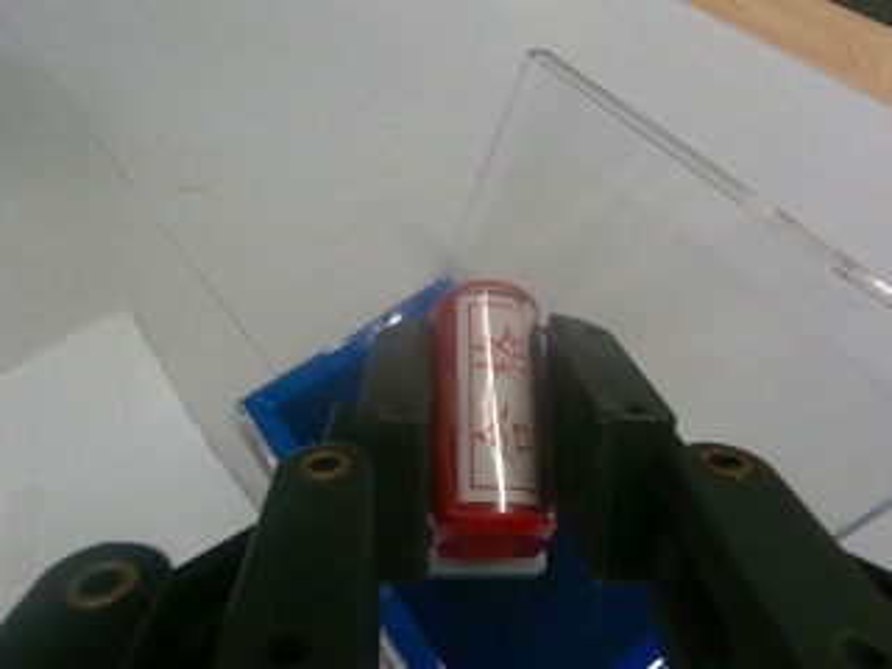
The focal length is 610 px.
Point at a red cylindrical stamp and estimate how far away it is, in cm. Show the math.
Pixel: (489, 500)
Opposite edges: (484, 282), (494, 558)
Span in the image = √((494 − 484)² + (558 − 282)²) = 276 px
True span ≈ 4.3 cm
Depth = focal length × true span / span in the image = 610 × 4.3 / 276 = 9.5 cm
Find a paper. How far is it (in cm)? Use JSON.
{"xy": [62, 464], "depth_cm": 20.0}
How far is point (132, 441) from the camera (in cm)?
20.3
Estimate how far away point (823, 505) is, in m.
0.186
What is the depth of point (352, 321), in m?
0.227
